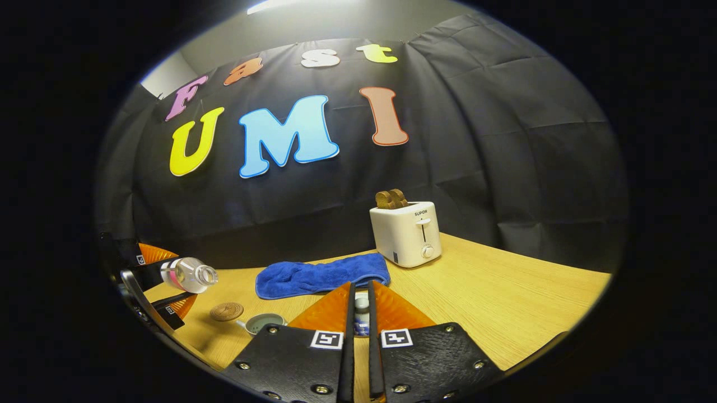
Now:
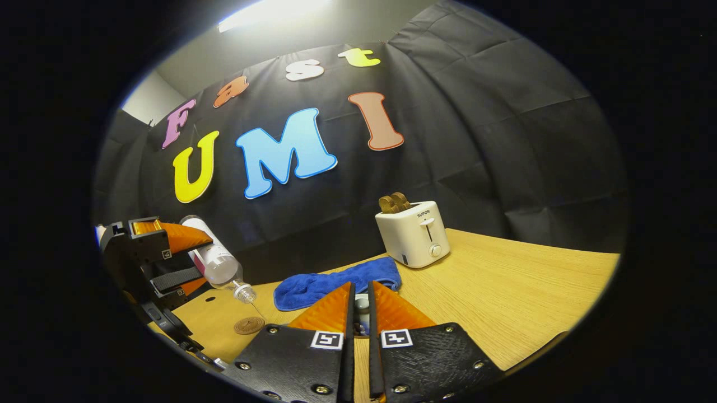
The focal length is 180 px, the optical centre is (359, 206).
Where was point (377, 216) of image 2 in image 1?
[372, 210]
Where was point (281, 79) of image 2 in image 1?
[296, 65]
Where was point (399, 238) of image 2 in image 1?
[392, 235]
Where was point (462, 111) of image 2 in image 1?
[471, 119]
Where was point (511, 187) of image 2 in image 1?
[507, 199]
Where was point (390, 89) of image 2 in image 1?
[402, 87]
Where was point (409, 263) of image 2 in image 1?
[399, 262]
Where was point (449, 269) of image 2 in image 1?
[439, 272]
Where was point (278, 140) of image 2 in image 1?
[282, 122]
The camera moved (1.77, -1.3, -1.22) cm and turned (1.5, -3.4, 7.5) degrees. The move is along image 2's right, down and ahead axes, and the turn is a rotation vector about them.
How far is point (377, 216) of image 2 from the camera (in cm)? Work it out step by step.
Match in image 1: (372, 210)
Lens distortion: small
Corrected for the turn = (372, 210) rotated by (-1.5, 3.4, -7.5) degrees = (384, 212)
Disparity in x = 384 - 377 = 7 px, too small to triangulate
Depth by eye ≈ 58.4 cm
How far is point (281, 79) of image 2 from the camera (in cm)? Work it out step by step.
Match in image 1: (296, 65)
Lens distortion: too large to triangulate
Depth by eye ≈ 70.4 cm
